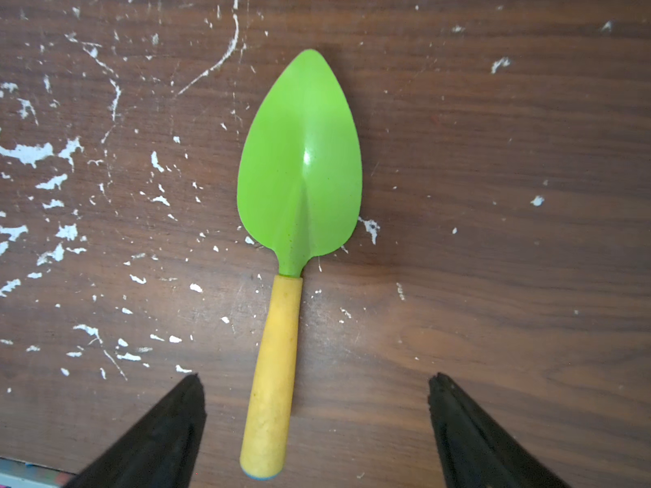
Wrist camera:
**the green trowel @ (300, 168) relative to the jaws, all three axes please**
Left: 7 millimetres; up: 54 millimetres; forward: 85 millimetres

